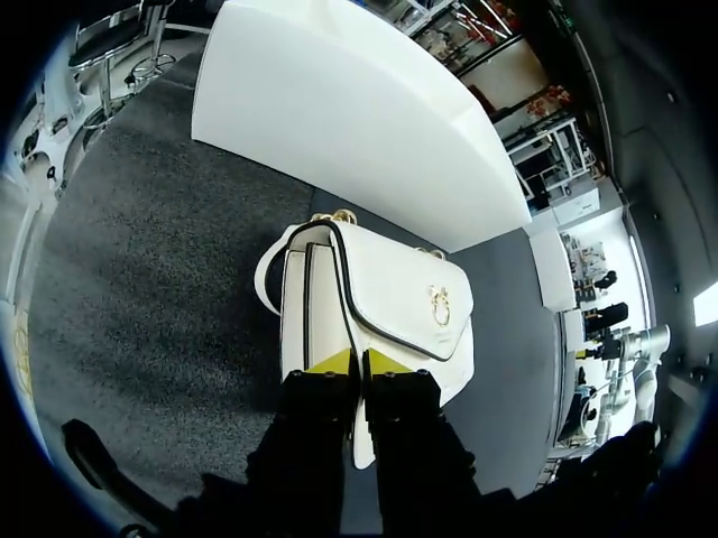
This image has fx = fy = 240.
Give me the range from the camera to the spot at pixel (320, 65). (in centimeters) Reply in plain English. The range from the camera to the spot at pixel (320, 65) is 11.7 cm.
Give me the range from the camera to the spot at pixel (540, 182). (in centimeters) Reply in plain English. The range from the camera to the spot at pixel (540, 182) is 286.4 cm.
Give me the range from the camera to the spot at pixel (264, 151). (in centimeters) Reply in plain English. The range from the camera to the spot at pixel (264, 151) is 19.3 cm.
